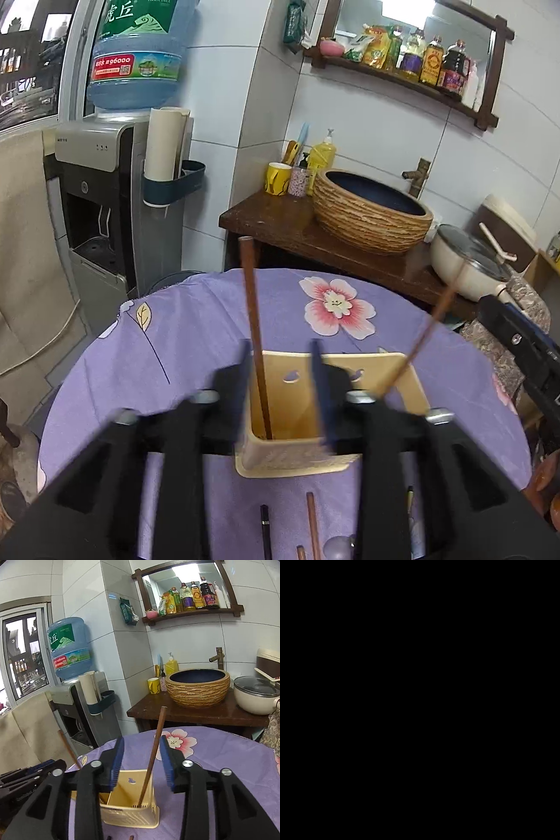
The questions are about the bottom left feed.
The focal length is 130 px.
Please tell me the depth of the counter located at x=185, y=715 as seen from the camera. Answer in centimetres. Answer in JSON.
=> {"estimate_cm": 61.0}
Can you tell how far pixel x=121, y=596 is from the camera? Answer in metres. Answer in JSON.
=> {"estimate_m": 0.702}
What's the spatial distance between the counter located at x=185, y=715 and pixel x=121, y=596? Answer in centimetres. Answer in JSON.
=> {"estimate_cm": 86.9}
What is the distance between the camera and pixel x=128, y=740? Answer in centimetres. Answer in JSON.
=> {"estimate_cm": 49.8}
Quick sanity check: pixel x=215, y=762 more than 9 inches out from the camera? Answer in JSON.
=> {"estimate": true}
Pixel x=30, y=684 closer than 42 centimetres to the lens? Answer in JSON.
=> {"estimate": false}
